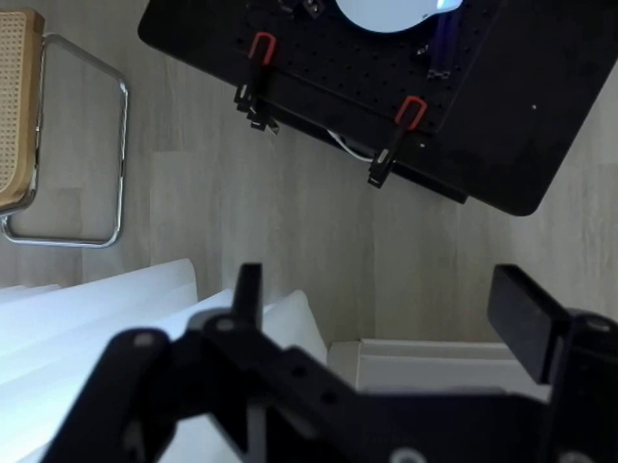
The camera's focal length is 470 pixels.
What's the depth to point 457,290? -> Approx. 4.6ft
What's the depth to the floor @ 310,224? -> Approx. 4.7ft
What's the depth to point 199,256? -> Approx. 4.8ft
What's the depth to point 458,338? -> Approx. 4.6ft
